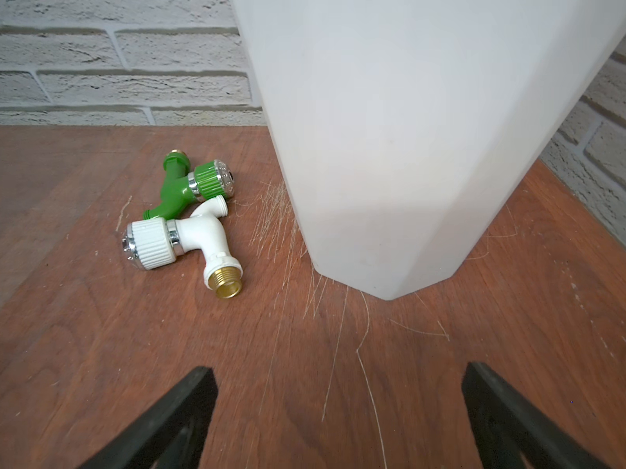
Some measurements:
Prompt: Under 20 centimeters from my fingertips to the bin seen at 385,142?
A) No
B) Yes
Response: B) Yes

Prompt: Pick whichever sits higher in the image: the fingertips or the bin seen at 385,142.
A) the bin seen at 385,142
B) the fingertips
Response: A) the bin seen at 385,142

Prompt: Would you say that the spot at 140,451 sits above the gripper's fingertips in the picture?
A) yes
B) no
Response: B) no

